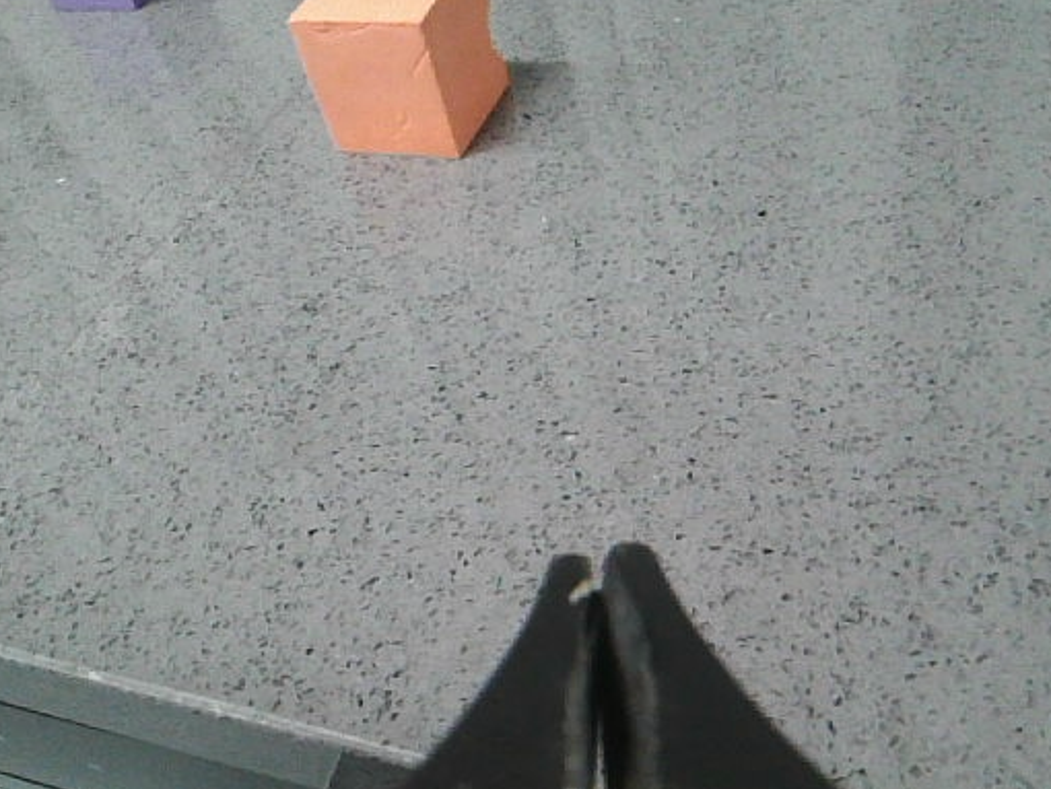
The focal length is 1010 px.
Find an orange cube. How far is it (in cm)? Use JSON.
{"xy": [404, 64], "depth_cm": 40.1}
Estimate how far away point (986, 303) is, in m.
0.324
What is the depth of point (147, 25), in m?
0.567
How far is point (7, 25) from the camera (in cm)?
59.2
